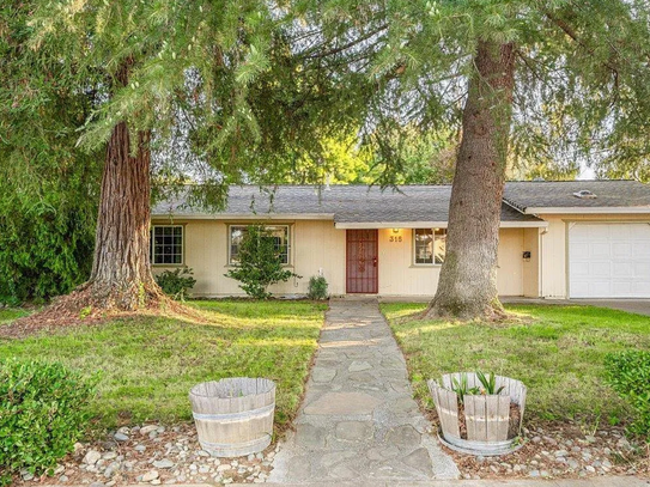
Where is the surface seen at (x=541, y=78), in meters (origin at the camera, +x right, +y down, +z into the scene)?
(3.89, -2.96, 7.87)

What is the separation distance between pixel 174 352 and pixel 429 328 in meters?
3.87

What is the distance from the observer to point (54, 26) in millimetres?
3214

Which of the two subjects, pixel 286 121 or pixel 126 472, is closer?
pixel 126 472

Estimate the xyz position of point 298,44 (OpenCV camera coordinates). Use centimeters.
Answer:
(-44, -329, 725)

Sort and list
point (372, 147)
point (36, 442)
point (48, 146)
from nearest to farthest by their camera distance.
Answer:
point (36, 442) → point (48, 146) → point (372, 147)

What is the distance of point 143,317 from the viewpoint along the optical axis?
722 centimetres

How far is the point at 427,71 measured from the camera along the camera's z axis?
3.89 m

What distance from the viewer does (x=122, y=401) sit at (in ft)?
12.9

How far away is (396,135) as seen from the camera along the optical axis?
8330mm

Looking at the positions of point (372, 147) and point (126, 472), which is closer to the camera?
point (126, 472)

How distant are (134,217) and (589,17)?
723 centimetres

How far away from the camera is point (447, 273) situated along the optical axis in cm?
793

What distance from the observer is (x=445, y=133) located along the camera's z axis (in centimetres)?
891

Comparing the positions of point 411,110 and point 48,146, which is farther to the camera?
point 411,110

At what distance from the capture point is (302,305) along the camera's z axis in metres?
10.5

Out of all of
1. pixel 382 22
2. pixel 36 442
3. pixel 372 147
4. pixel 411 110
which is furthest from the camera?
pixel 372 147

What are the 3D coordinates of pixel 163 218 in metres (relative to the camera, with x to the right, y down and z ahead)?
(-4.58, -0.71, 12.42)

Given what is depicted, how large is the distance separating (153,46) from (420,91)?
147 inches

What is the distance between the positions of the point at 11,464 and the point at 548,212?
12.1 meters

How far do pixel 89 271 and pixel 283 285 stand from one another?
505 cm

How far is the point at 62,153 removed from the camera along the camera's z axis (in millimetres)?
5800

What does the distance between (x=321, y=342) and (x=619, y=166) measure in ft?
26.8
